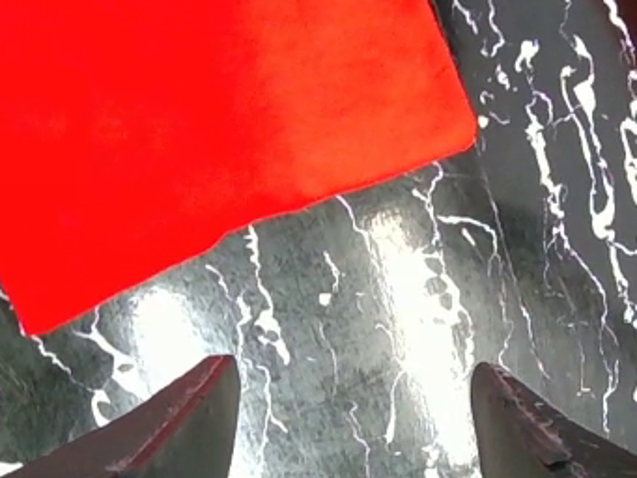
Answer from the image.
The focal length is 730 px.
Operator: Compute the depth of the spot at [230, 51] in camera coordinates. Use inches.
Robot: 12.2 in.
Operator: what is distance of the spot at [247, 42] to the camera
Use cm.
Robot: 31.3 cm.
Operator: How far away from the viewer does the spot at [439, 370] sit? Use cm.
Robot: 37.4 cm.
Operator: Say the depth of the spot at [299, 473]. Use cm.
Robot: 33.7 cm.
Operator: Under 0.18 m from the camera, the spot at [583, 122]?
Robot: No.
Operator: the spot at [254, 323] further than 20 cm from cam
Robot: Yes.
